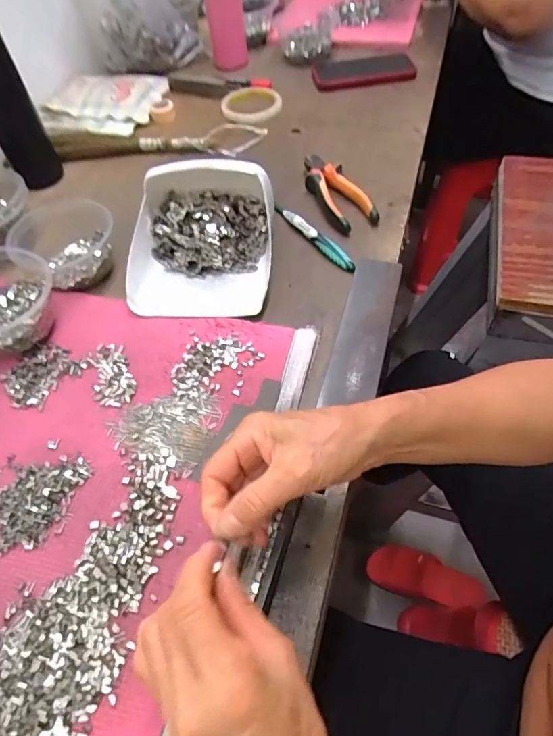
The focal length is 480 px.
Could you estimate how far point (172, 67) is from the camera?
853mm

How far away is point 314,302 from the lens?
511mm

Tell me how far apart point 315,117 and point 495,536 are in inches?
25.17

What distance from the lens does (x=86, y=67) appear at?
886mm

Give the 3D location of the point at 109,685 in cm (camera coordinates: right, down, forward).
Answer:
(-10.9, 20.7, 31.2)

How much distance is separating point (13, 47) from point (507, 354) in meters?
0.872

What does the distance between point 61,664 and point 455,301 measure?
84.0 centimetres

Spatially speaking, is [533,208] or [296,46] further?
[296,46]

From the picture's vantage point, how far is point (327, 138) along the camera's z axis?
0.720m

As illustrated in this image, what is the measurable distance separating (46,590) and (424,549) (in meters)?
0.850

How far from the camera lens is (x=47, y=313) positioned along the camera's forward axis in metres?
0.481

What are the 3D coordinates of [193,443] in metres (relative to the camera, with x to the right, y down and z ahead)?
(-0.071, 0.065, 0.412)

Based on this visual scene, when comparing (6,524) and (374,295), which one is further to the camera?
(374,295)

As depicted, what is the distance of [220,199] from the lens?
0.555m

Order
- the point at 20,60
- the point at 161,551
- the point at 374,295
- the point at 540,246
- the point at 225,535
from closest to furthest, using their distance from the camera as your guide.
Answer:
the point at 225,535 < the point at 161,551 < the point at 374,295 < the point at 540,246 < the point at 20,60

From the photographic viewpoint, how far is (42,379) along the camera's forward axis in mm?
460

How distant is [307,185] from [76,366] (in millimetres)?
373

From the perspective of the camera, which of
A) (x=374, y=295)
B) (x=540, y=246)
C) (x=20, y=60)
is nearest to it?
(x=374, y=295)

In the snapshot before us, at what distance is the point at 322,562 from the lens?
36.3 centimetres

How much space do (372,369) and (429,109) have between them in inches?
20.65

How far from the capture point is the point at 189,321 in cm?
49.6

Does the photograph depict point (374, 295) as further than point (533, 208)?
No

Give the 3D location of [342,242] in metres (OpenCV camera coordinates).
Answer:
(0.077, -0.146, 0.557)
